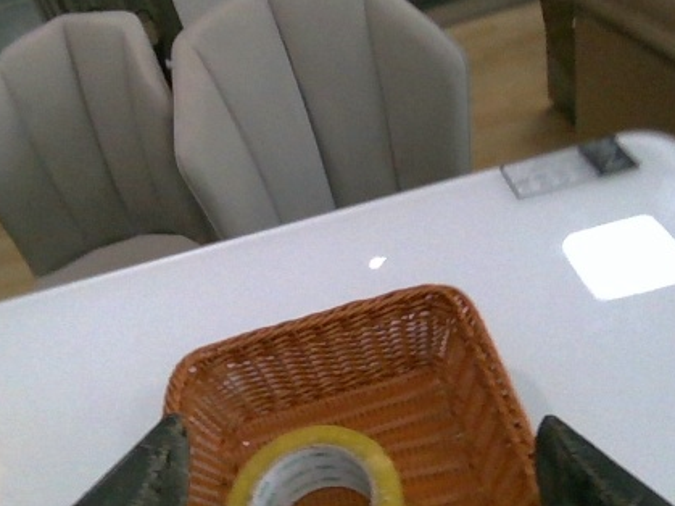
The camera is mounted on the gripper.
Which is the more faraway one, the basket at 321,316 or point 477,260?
point 477,260

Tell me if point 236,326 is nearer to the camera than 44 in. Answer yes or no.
yes

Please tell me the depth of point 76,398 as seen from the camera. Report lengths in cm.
61.1 cm

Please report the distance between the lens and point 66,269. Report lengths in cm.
136.3 cm

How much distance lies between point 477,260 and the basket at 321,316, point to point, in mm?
203 mm

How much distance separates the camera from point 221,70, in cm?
103.1 cm

